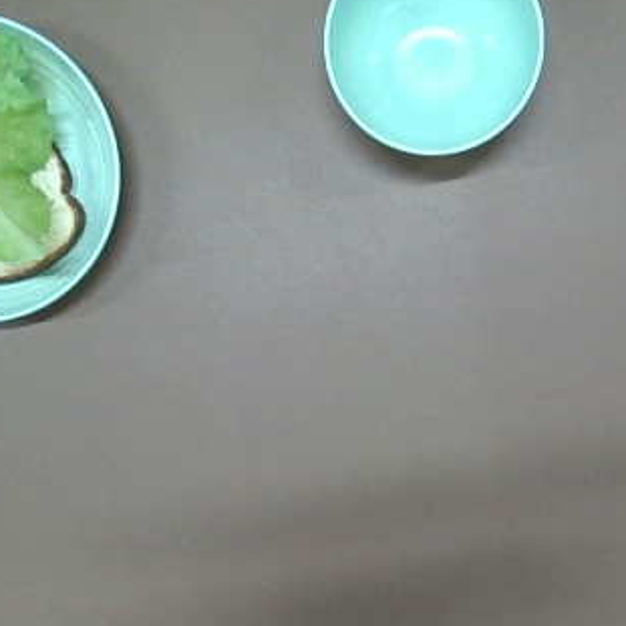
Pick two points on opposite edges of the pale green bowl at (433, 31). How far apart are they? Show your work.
Actual span ≈ 13.6 cm
Edge pixels: (325, 40), (544, 40)
Apparent span = 544 - 325 = 219 px
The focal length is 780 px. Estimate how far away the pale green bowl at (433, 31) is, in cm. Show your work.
Distance = focal length · actual span / apparent span = 780 · 13.6 / 219 = 48.4 cm
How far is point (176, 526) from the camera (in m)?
0.562
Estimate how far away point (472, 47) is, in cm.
51.1
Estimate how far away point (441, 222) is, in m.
0.537
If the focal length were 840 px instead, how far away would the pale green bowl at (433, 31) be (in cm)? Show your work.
Distance = focal length · actual span / apparent span = 840 · 13.6 / 219 = 52.2 cm
